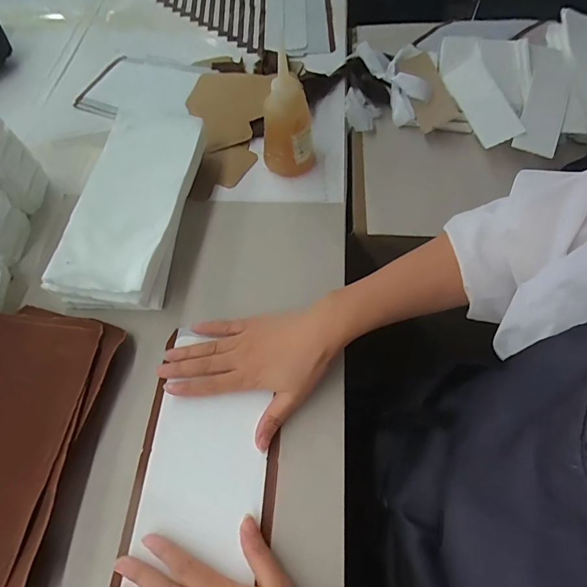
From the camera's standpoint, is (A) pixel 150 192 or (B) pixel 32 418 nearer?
(B) pixel 32 418

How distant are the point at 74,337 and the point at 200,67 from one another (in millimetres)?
466

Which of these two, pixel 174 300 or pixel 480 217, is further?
pixel 174 300

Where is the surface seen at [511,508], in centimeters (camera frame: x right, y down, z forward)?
(12.4, 12.2, 24.4)

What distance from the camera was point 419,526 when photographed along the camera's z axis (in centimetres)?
38.3

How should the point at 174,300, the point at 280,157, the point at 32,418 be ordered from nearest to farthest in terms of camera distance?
1. the point at 32,418
2. the point at 174,300
3. the point at 280,157

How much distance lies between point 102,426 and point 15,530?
0.102m

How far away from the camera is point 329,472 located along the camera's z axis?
0.399m

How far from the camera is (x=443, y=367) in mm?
516

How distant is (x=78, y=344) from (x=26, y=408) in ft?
0.228

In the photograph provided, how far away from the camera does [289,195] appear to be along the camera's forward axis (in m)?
0.535

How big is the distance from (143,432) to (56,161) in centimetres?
39.4

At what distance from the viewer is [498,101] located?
560mm

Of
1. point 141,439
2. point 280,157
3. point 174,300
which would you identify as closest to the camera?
point 141,439

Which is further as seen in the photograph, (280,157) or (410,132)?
(410,132)

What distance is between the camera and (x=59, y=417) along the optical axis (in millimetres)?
391

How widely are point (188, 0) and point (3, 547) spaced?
2.739 ft

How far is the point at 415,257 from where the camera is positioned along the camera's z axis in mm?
415

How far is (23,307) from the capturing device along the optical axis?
0.459 meters

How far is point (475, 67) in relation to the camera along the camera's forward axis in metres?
0.554

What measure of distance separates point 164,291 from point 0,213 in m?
0.208

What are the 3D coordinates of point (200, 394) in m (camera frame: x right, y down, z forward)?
(-0.091, 0.099, 0.419)

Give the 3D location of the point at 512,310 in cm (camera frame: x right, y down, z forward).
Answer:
(18.7, 1.4, 36.7)
